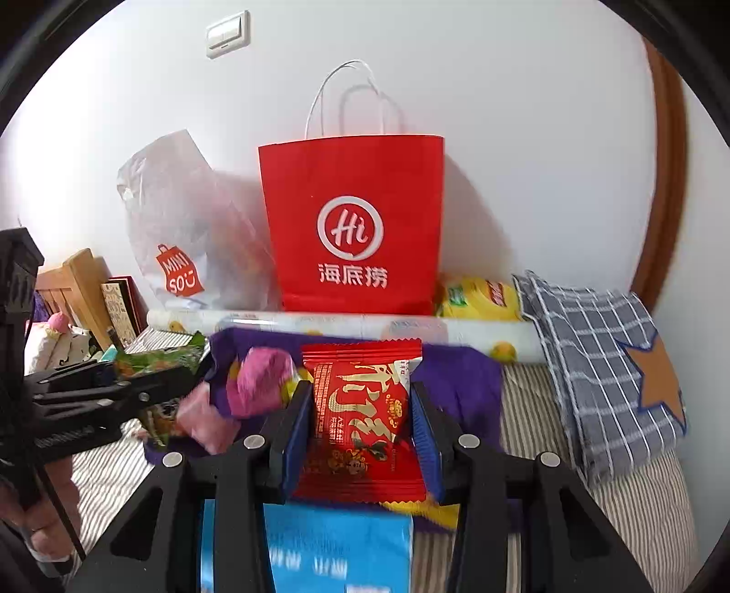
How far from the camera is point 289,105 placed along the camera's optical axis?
33.7 centimetres

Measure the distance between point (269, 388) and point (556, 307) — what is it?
356mm

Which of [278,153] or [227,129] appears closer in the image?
[278,153]

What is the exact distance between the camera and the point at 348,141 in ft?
0.896

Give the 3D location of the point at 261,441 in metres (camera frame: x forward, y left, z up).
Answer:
(0.077, 0.030, -0.038)

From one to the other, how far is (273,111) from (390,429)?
46.9 centimetres

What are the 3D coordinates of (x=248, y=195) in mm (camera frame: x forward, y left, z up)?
(436, 197, 214)

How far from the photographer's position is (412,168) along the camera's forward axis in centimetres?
27.6

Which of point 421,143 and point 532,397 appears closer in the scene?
point 421,143

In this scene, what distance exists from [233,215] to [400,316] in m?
0.291

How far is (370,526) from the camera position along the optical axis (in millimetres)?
143

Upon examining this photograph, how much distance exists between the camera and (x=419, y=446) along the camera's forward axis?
9.2 centimetres

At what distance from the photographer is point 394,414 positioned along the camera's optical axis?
10.0cm

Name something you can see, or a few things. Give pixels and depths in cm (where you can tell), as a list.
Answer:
- blue tissue pack (337, 548): 12.9 cm
- bed (639, 510)
- orange star (660, 377)
- yellow packet (479, 297): 39.9 cm
- red paper bag (356, 227): 33.6 cm
- orange logo (181, 272): 38.0 cm

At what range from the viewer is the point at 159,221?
12.33 inches

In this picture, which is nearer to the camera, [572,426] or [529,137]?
[572,426]

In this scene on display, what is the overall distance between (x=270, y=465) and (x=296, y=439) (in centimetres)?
1.5

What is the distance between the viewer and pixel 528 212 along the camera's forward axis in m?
0.375
